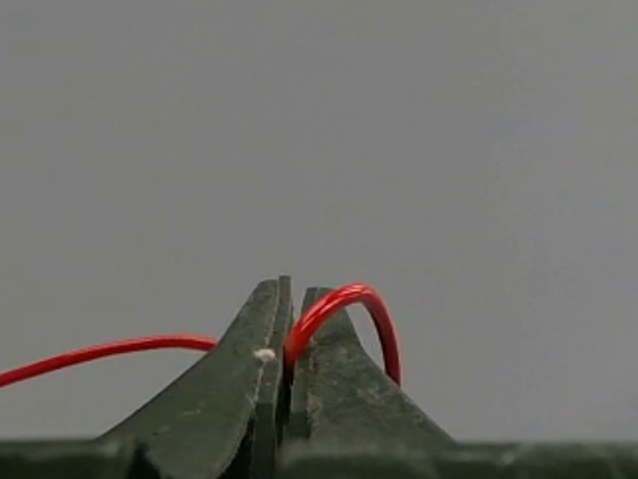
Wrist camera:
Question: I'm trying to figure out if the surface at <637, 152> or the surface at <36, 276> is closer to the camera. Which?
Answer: Comparing the surface at <637, 152> with the surface at <36, 276>, the nearer to the camera is the surface at <36, 276>.

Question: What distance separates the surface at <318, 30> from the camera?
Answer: The depth of the surface at <318, 30> is 0.409 meters.

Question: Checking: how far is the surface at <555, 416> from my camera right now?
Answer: The z-distance from the camera to the surface at <555, 416> is 0.623 meters.

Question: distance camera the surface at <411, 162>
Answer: The range from the camera to the surface at <411, 162> is 0.474 meters.

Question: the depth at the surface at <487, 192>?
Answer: The distance between the camera and the surface at <487, 192> comes out to 0.516 meters.

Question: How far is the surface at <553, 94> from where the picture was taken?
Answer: The estimated depth of the surface at <553, 94> from the camera is 0.511 meters.

